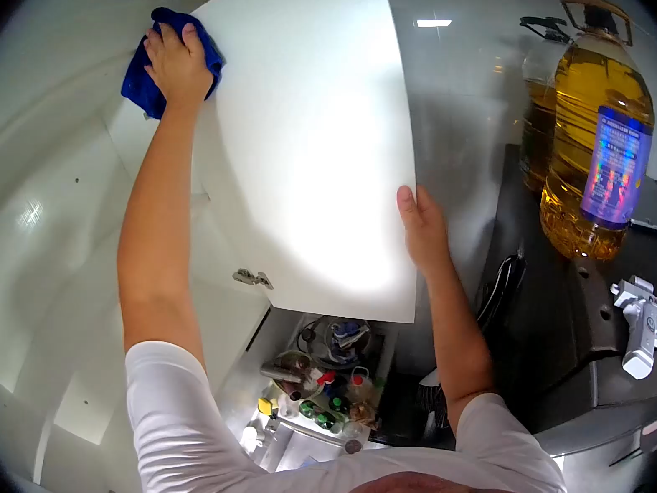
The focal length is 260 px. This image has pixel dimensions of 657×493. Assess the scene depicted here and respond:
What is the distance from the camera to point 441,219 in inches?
13.97

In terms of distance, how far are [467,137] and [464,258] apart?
1.382ft

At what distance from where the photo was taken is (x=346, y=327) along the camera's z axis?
4.057 feet

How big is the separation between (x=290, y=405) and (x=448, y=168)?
127.4cm

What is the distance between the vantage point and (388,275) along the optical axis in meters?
0.466

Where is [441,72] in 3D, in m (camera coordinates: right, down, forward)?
(0.304, -0.473, 0.530)

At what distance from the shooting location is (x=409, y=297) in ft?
1.624

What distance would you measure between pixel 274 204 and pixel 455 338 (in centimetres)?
36.6

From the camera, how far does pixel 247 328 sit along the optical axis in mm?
627

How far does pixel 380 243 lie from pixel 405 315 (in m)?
0.208

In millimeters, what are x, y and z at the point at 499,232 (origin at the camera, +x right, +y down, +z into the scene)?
(543, -44, 685)

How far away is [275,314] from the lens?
1199 mm

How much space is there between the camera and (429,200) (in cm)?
36.0

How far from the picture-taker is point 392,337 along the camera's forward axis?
129.3 centimetres

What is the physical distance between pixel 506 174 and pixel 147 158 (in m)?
0.803

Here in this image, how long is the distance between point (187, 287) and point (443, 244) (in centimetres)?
34.1

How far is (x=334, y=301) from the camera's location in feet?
1.823

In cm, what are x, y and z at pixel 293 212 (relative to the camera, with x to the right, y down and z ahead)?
(-5.9, -5.9, 43.5)
